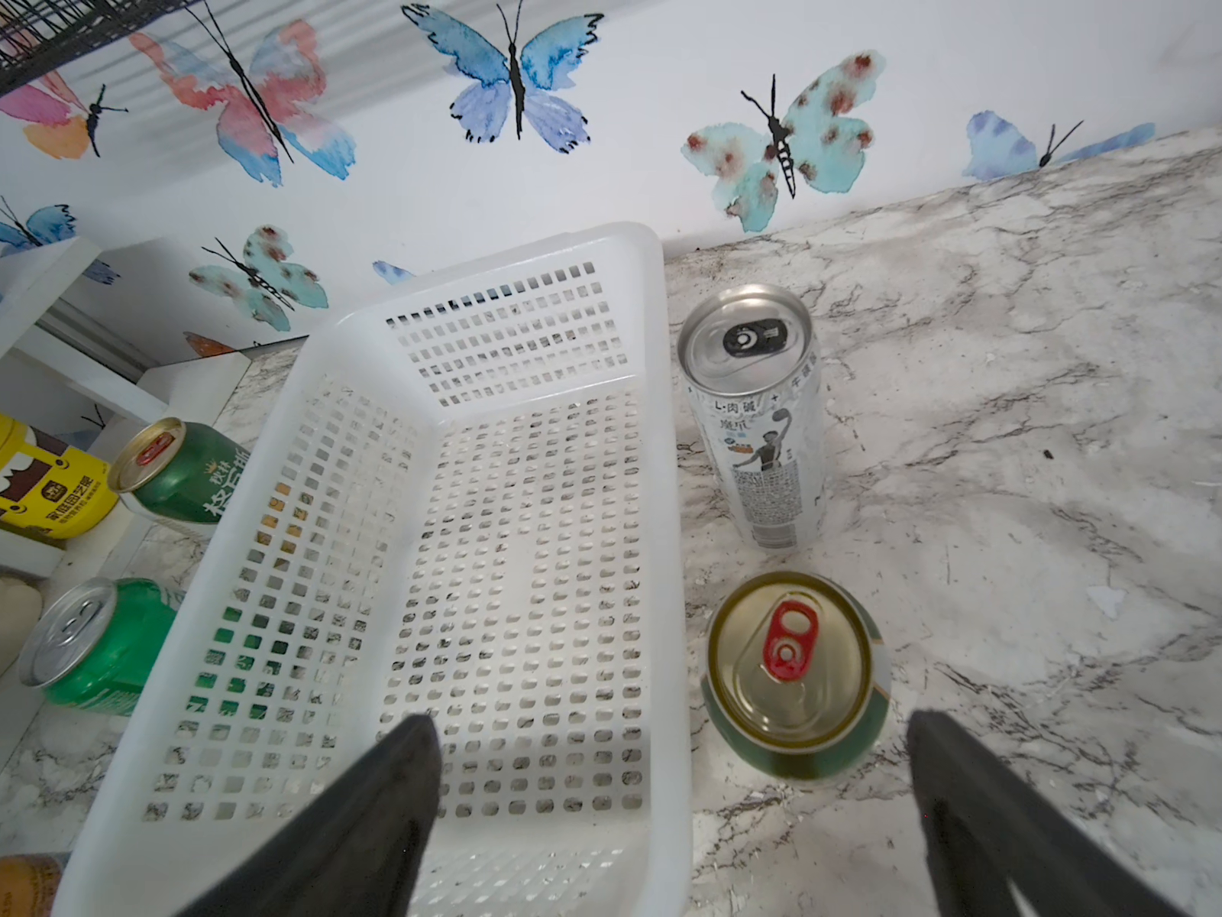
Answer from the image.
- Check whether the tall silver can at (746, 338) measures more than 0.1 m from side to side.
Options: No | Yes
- No
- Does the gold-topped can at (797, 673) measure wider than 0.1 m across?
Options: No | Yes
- No
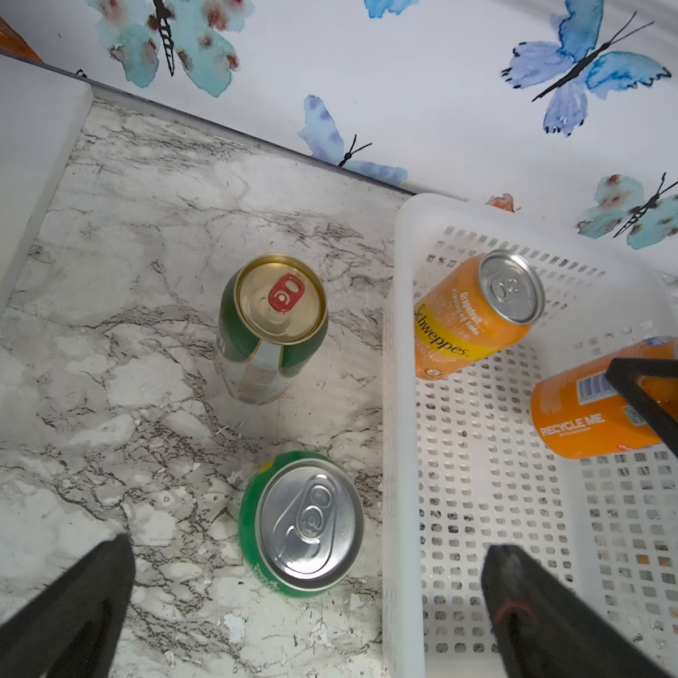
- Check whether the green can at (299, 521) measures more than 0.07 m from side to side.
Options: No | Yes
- No
